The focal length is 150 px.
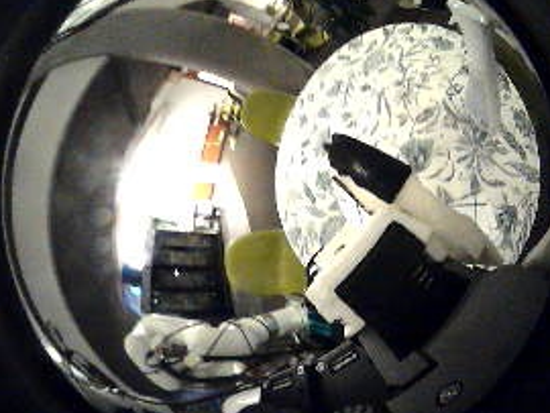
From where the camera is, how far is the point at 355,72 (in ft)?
1.218

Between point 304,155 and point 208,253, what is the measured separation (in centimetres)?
377.6

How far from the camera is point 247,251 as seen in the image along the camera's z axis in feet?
3.474

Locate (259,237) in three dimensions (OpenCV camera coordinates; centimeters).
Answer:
(-11.0, 21.9, 110.1)

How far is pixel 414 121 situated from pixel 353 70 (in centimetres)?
32.0

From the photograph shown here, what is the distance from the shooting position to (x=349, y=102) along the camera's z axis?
402 millimetres

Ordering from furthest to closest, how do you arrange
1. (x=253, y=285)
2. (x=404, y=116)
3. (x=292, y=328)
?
(x=253, y=285) → (x=292, y=328) → (x=404, y=116)

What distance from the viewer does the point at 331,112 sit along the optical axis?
468 mm

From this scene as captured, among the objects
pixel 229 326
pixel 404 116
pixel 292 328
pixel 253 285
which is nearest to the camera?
pixel 404 116

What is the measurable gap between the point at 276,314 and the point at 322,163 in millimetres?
582

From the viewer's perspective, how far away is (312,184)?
518 millimetres

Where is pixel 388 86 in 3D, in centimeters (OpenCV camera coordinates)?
(31.0, -32.8, 28.3)

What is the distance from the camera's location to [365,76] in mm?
341

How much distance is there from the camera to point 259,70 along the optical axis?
1159mm

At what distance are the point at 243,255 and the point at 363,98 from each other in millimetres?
1069

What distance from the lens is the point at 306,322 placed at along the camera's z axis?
1.749 ft

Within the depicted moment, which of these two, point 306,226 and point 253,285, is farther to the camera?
point 253,285

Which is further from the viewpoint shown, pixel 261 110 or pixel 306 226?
pixel 261 110

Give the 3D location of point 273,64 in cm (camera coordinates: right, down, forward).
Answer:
(-2.9, -137.5, 113.7)

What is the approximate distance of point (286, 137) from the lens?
702mm

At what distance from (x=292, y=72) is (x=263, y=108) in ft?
1.893

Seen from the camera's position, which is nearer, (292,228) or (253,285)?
(292,228)

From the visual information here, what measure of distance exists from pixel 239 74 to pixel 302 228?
1.575 m
